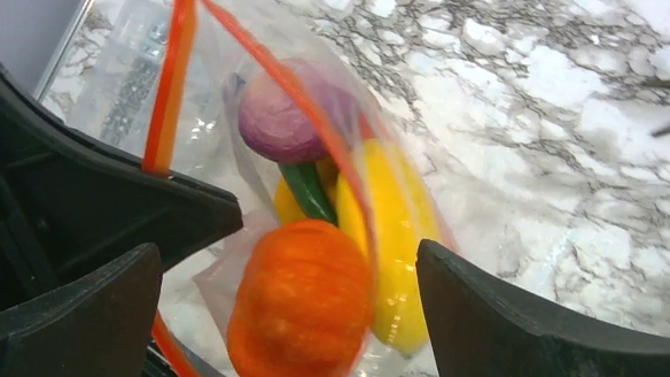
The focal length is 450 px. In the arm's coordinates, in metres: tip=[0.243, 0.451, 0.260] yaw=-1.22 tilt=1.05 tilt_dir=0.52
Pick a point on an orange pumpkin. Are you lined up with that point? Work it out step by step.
Orange pumpkin: pixel (301, 316)
Going straight down, the gripper lands at: (324, 255)
Gap right in the picture ≈ -0.007 m
Gap up in the picture ≈ -0.025 m
Picture right, in the arm's axes = (cos(yaw), sin(yaw)) = (cos(-1.22), sin(-1.22)) = (0.344, -0.939)
Picture up, in the arm's axes = (-sin(yaw), cos(yaw)) = (0.939, 0.344)
Move = gap right × picture right + gap up × picture up = -0.007 × (0.344, -0.939) + (-0.025) × (0.939, 0.344) = (-0.026, -0.002) m
Target = tip + move = (0.243, 0.451) + (-0.026, -0.002) = (0.217, 0.449) m
Length of the move = √((-0.026)² + (-0.002)²) = 0.026 m
Lined up (within 0.02 m)? 0.026 ≥ 0.02, so no
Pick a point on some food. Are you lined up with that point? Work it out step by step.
Food: pixel (400, 228)
Going straight down, the gripper lands at: (324, 255)
Gap right in the picture ≈ 0.031 m
Gap up in the picture ≈ 0.013 m
Picture right, in the arm's axes = (cos(yaw), sin(yaw)) = (cos(-1.22), sin(-1.22)) = (0.344, -0.939)
Picture up, in the arm's axes = (-sin(yaw), cos(yaw)) = (0.939, 0.344)
Move = gap right × picture right + gap up × picture up = 0.031 × (0.344, -0.939) + 0.013 × (0.939, 0.344) = (0.023, -0.025) m
Target = tip + move = (0.243, 0.451) + (0.023, -0.025) = (0.266, 0.426) m
Length of the move = √(0.023² + (-0.025)²) = 0.034 m
Lined up (within 0.02 m)? 0.034 ≥ 0.02, so no
